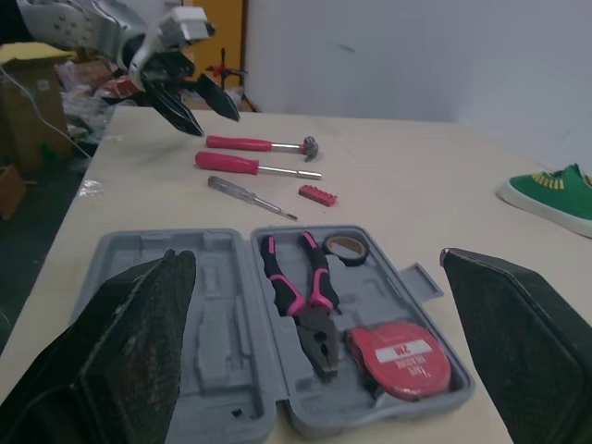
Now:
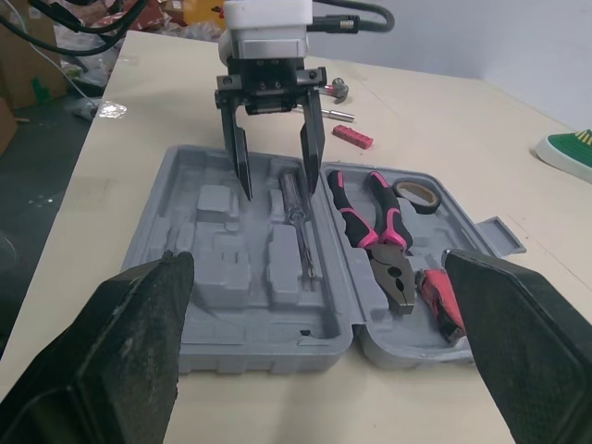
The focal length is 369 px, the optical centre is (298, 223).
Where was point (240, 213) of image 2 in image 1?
hidden
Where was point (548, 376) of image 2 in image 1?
on the gripper
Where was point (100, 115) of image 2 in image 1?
[79, 193]
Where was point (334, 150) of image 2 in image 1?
[298, 211]
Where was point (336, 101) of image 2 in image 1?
[306, 159]
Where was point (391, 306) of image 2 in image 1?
[318, 372]
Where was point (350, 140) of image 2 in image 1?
[315, 199]
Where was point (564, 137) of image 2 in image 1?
[523, 179]
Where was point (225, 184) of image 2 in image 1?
hidden
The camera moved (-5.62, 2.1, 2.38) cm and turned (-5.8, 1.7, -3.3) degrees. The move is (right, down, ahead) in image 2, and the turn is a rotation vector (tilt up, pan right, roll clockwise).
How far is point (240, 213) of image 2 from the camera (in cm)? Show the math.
Same point in image 1: hidden, so can't triangulate
Depth: about 26.9 cm
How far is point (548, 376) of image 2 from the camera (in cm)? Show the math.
Same point in image 1: it moves with the camera, so can't triangulate
Depth: about 6.2 cm
